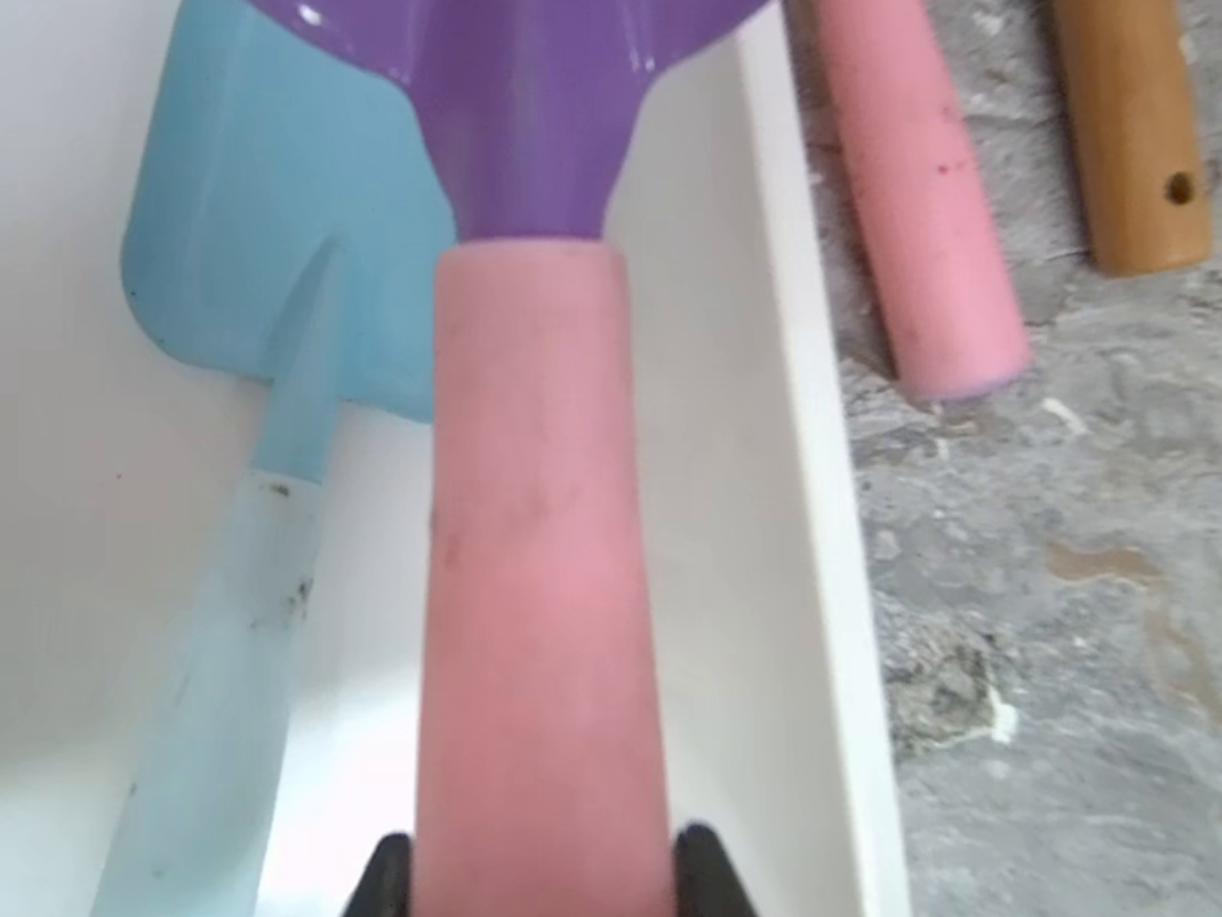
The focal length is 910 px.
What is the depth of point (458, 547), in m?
0.08
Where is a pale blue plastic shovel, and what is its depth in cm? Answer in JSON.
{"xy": [288, 241], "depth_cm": 16.1}
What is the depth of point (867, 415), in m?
0.19
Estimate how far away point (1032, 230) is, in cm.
20.5
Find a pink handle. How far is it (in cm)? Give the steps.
Pixel: (541, 866)
Edge pixels: (423, 695), (656, 695)
Span in pixels = 656 − 423 = 233 px
Real span ≈ 1.9 cm
Depth = focal length × real span / span in pixels = 910 × 1.9 / 233 = 7.4 cm
